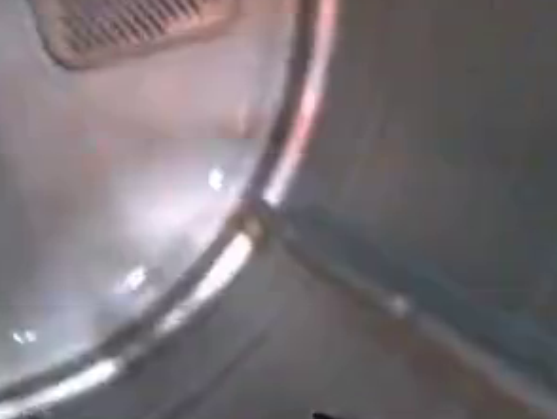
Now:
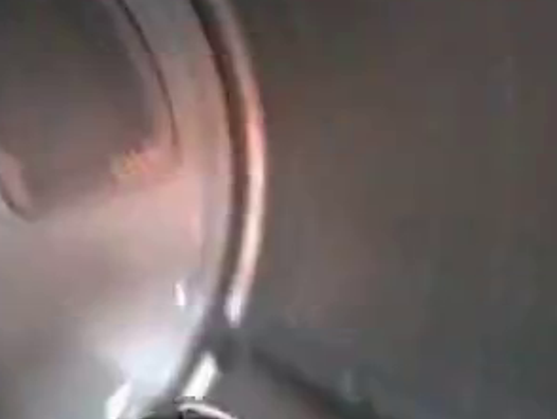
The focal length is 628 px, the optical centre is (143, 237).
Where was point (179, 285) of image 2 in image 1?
[219, 156]
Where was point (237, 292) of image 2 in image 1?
[282, 170]
